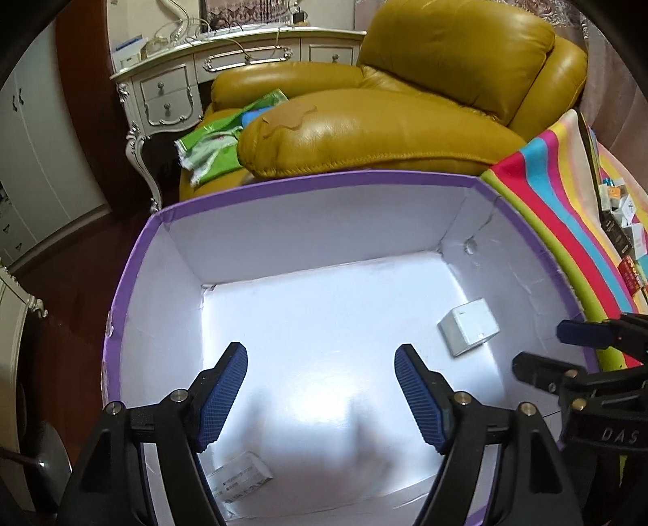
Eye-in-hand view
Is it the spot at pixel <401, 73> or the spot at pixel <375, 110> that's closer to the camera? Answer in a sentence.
When the spot at pixel <401, 73> and the spot at pixel <375, 110> are compared by distance to the camera, the closer is the spot at pixel <375, 110>.
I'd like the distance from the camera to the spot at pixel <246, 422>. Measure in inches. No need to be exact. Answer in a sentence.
The distance between the lens and the spot at pixel <246, 422> is 7 inches.
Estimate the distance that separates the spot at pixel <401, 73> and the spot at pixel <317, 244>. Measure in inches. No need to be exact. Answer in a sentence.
Going straight from the spot at pixel <401, 73> to the spot at pixel <317, 244> covers 29 inches.
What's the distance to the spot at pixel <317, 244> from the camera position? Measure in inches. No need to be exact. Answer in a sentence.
Looking through the camera, the spot at pixel <317, 244> is about 9 inches away.
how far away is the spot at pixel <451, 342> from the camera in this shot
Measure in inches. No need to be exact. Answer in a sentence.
In camera coordinates, the spot at pixel <451, 342> has a depth of 8 inches.
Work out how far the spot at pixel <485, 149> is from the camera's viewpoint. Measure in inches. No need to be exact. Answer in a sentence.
The distance between the lens and the spot at pixel <485, 149> is 10 inches.
